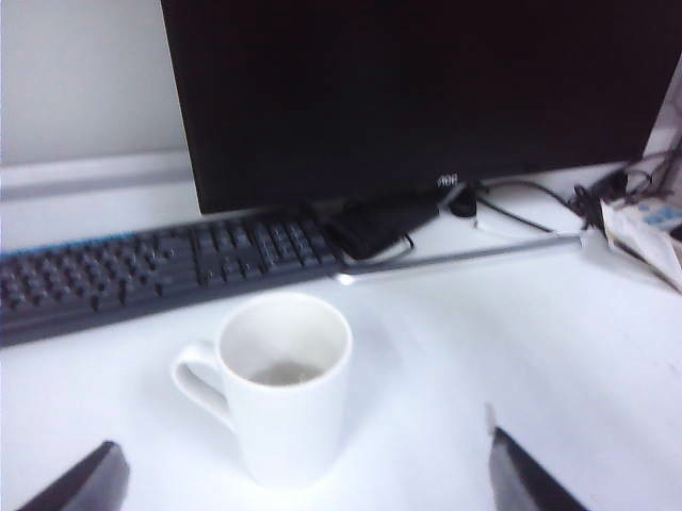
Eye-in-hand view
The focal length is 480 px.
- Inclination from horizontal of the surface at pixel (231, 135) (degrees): 87°
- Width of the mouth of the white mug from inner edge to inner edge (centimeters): 7.8 cm
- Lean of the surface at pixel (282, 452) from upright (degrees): 3°
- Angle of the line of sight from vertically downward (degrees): 54°
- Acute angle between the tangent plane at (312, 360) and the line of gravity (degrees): 5°
